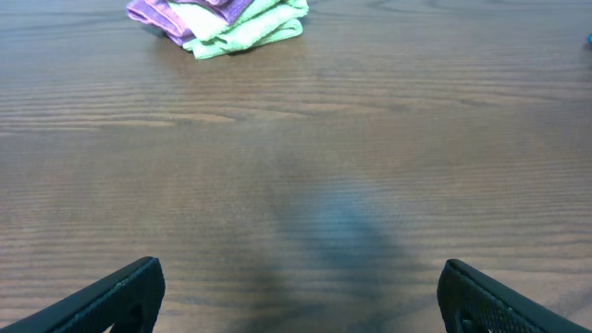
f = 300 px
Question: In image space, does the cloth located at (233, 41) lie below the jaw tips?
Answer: no

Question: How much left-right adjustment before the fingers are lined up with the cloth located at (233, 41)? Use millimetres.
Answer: left by 80 mm

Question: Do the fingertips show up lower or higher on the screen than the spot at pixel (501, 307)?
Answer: higher

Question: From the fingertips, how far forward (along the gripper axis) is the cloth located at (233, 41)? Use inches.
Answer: around 12.9 in

